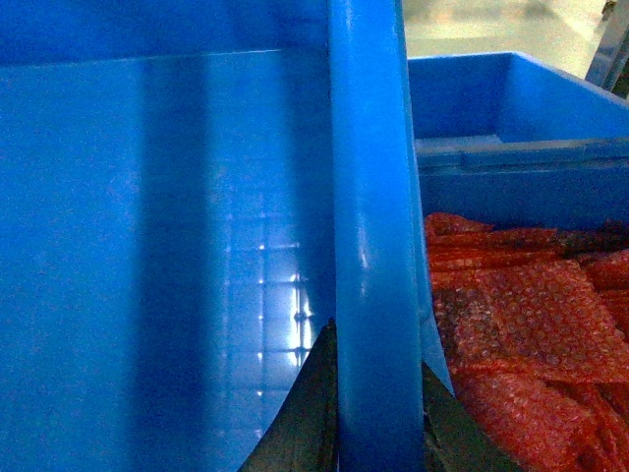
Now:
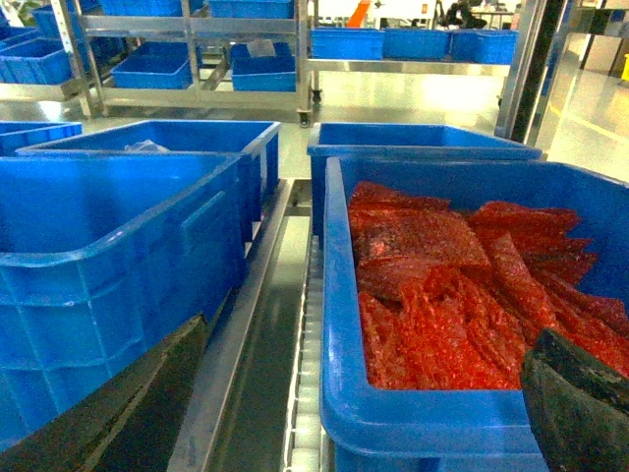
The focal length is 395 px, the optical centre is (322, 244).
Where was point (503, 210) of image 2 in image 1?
out of view
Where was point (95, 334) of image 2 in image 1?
out of view
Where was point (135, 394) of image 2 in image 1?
on the gripper
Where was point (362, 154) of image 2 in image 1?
[428, 166]
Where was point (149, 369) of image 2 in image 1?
on the gripper
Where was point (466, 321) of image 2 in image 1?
out of view
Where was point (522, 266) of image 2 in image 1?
out of view
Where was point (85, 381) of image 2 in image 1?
out of view
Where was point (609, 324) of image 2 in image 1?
out of view
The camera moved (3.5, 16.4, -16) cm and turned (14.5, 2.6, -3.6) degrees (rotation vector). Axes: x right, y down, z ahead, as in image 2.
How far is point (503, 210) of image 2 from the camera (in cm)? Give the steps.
Match in image 1: out of view, so can't triangulate
Depth ≈ 49.9 cm
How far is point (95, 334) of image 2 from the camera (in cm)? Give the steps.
Match in image 1: out of view, so can't triangulate
Depth ≈ 24.5 cm
